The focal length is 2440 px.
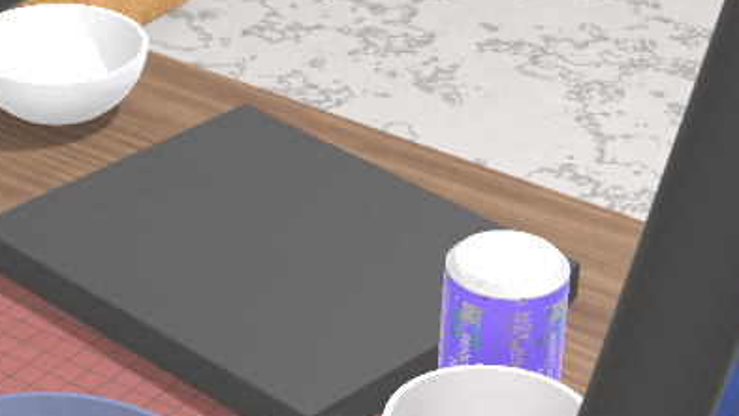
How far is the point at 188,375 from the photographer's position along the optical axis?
1183 millimetres

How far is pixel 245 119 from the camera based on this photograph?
1.38 m

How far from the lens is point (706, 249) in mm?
737

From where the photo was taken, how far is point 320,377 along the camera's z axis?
1158 mm

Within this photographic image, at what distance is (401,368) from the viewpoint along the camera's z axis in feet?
3.85

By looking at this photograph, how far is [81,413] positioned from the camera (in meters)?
1.08

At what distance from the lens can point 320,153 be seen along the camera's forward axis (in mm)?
1350

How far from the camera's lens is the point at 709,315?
0.75 meters

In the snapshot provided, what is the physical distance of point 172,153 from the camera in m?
1.34
